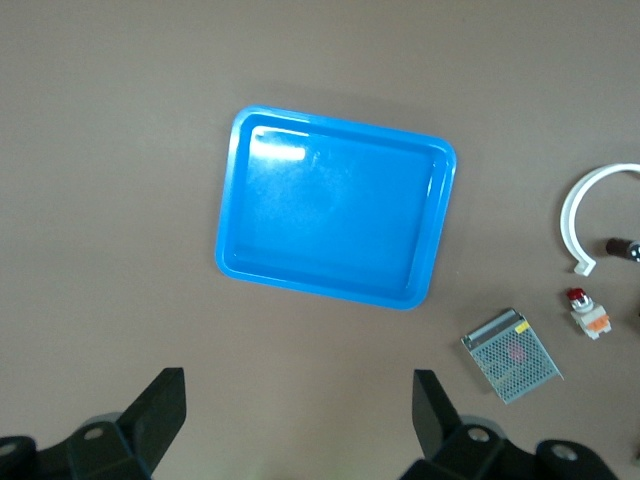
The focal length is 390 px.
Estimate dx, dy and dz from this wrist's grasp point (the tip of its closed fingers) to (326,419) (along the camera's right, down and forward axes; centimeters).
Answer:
(1.6, 24.2, 50.6)

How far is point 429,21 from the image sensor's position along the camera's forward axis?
0.564 metres

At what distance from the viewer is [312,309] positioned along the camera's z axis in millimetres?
639

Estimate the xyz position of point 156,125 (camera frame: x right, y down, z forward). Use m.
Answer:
(-0.259, -0.185, 0.599)

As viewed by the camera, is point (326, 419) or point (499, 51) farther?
point (326, 419)

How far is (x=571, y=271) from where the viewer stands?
0.616 m

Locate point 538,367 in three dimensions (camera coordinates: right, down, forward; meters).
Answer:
(0.341, 0.195, 0.608)

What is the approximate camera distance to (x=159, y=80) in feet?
1.928

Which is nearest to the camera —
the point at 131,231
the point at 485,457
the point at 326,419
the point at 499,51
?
the point at 485,457

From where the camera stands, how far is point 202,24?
0.573m

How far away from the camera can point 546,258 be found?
24.18 inches

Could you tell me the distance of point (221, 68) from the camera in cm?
58.3

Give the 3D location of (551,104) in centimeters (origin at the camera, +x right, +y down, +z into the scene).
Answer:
(34.3, -21.0, 57.7)

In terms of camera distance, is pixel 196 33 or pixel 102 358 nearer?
pixel 196 33

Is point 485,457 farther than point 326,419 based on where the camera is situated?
No

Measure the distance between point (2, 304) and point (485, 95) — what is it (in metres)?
0.857

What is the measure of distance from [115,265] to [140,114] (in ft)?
0.811

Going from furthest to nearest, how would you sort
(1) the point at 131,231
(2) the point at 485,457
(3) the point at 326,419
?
(3) the point at 326,419, (1) the point at 131,231, (2) the point at 485,457

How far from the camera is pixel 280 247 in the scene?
62.3 cm

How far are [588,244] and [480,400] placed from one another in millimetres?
310

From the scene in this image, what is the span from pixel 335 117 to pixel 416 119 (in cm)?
12.3

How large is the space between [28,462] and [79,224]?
0.628m

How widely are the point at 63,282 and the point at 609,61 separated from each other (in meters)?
0.922

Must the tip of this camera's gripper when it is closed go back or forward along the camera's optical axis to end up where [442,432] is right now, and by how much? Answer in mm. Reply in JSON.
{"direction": "back", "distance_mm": 50}

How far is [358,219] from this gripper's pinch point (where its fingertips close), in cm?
46.4

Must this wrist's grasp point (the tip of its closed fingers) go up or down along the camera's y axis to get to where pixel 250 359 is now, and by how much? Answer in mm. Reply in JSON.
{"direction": "down", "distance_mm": 133}

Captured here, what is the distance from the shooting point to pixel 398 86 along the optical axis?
0.580 m
